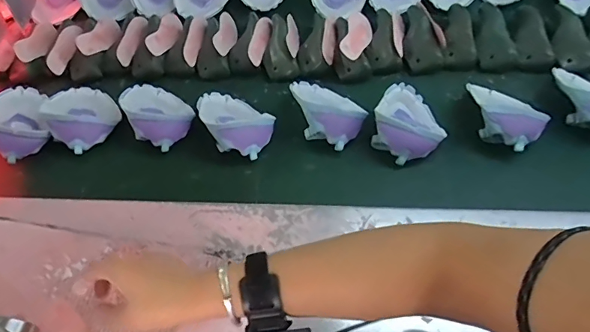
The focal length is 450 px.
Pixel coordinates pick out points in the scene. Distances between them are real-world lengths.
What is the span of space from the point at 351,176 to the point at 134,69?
0.511 m

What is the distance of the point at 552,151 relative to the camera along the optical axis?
0.811 m

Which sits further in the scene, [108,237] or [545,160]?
[545,160]

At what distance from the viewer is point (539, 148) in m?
0.811

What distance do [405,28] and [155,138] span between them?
23.59 inches

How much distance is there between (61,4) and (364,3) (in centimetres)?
75.0

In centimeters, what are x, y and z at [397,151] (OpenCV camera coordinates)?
(17.4, -2.7, 79.0)

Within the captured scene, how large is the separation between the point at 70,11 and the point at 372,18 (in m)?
0.750

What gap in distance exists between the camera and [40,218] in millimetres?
691

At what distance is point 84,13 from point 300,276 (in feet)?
3.074

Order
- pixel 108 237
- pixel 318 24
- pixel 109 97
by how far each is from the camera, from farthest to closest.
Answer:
pixel 318 24 → pixel 109 97 → pixel 108 237

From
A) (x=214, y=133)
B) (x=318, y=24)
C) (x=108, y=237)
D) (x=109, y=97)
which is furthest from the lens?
(x=318, y=24)

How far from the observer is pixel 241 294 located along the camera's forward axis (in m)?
0.404

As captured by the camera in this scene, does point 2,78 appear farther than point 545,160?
Yes

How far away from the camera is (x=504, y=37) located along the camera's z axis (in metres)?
0.998

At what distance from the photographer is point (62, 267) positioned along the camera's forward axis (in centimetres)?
64.1

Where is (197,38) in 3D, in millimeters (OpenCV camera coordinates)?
(-206, -269, 919)

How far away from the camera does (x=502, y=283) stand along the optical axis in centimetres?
36.2

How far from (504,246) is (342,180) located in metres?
0.417

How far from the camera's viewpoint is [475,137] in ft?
2.742

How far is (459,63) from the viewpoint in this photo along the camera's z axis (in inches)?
38.31

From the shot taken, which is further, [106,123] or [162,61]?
[162,61]

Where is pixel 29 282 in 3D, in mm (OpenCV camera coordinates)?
(-391, 171, 627)
